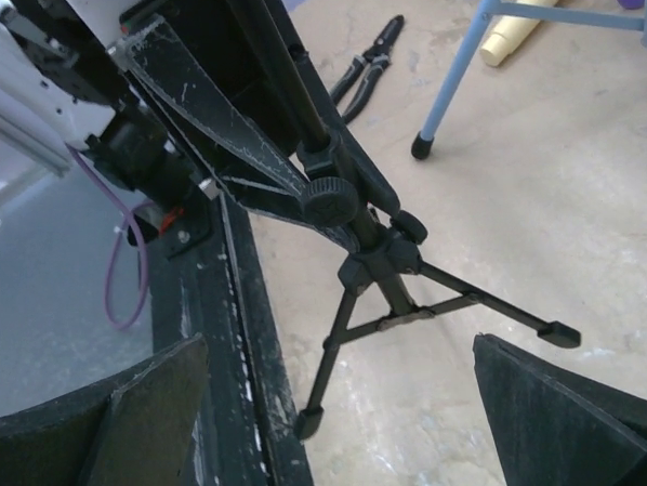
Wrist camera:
The distance from the gripper fingertips to the rack leg at pixel (459, 64) is what?
312 millimeters

What is the current distance between the fingertips and the spread legs at pixel (388, 291)?
104 millimeters

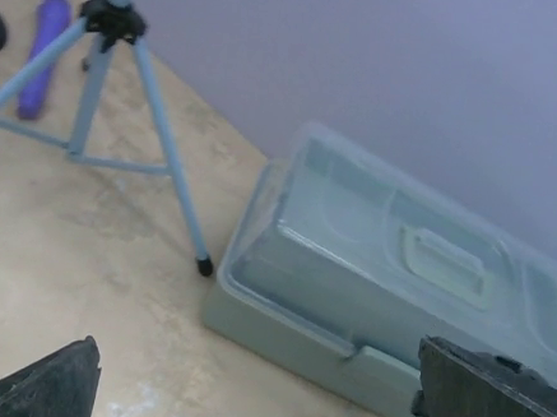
The distance from the gripper fingertips to the translucent grey-green plastic box at pixel (407, 270) is what?
435 millimeters

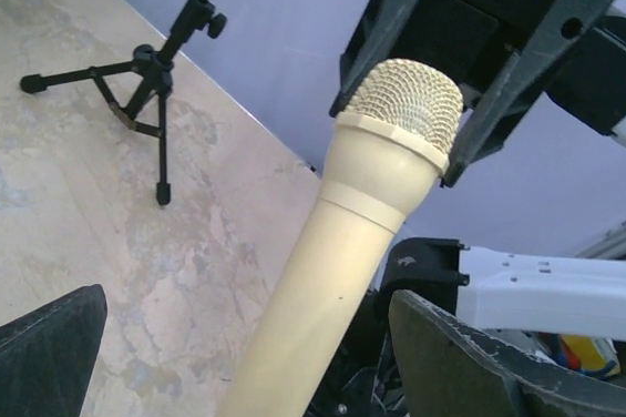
The distance from the gripper fingertips to the handle at pixel (326, 295) is what?
45 millimeters

